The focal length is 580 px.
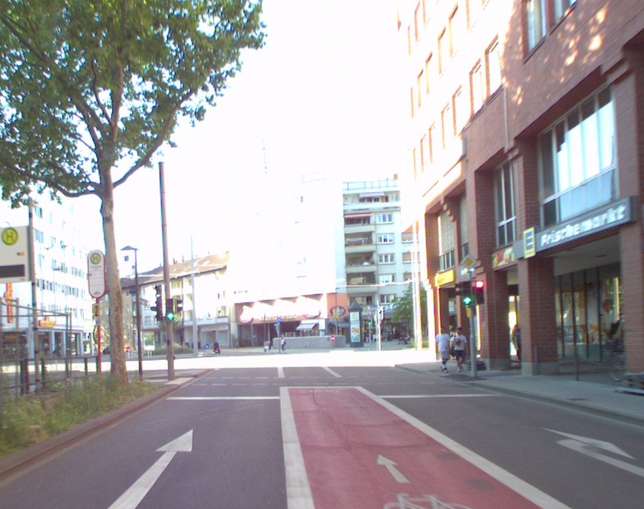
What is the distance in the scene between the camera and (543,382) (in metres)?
16.5

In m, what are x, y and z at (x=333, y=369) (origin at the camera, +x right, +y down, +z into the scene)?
(0.37, 5.26, 26.62)

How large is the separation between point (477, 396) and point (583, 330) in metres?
12.6

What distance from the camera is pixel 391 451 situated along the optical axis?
765 cm

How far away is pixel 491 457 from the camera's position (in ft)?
24.5

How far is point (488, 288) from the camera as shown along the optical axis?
76.8 ft

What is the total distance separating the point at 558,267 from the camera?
2422cm

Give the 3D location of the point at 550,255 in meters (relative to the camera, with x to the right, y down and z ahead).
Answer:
(6.75, 0.19, 19.78)

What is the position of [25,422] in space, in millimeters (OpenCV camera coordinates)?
(-4256, 2352, 7412)

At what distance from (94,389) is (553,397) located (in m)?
9.85

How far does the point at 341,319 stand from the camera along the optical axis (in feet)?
262

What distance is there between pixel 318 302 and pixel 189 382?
59.8 meters

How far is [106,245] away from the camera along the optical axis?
55.4 ft

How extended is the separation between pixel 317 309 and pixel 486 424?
225 feet

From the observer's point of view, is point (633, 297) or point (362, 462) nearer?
point (362, 462)

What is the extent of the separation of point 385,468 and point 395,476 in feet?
1.28

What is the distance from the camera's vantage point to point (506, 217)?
910 inches

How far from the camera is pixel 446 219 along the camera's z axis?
98.9 feet

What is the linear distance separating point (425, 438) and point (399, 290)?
74.4 m

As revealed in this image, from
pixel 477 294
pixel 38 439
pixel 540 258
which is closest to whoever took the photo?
pixel 38 439

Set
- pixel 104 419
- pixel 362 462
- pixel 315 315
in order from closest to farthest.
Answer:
pixel 362 462, pixel 104 419, pixel 315 315

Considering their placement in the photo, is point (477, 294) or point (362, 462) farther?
point (477, 294)

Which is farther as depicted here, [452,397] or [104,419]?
[452,397]
